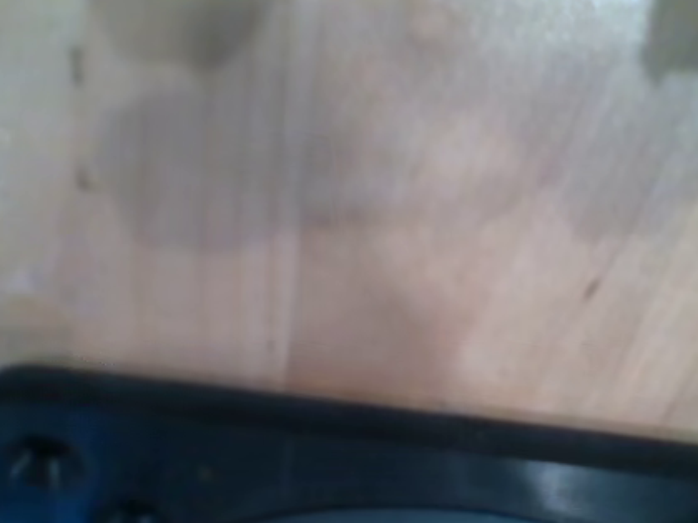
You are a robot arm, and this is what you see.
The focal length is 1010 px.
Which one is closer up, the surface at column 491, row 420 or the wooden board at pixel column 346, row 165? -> the wooden board at pixel column 346, row 165
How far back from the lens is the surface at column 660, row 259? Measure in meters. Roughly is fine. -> around 0.12 meters
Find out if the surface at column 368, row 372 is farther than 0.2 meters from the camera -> no
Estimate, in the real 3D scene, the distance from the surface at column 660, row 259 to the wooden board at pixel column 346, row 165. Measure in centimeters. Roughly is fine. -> around 4 centimeters
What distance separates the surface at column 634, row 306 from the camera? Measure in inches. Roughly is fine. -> around 5 inches
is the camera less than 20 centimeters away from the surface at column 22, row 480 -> yes
